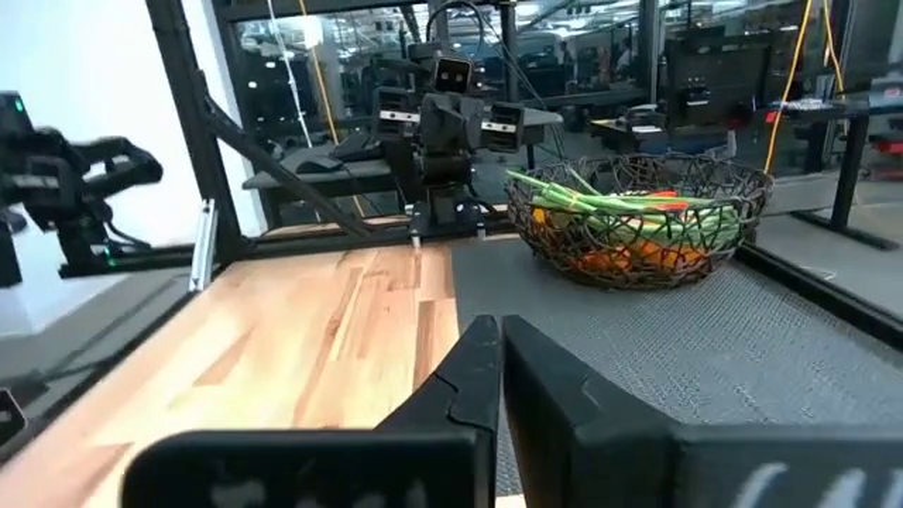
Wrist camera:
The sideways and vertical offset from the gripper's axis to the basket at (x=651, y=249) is 19 cm right and 11 cm down.
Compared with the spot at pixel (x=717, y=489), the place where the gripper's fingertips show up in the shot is higher.
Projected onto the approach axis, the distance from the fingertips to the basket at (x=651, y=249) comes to 36 cm.
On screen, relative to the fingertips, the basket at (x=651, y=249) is higher.
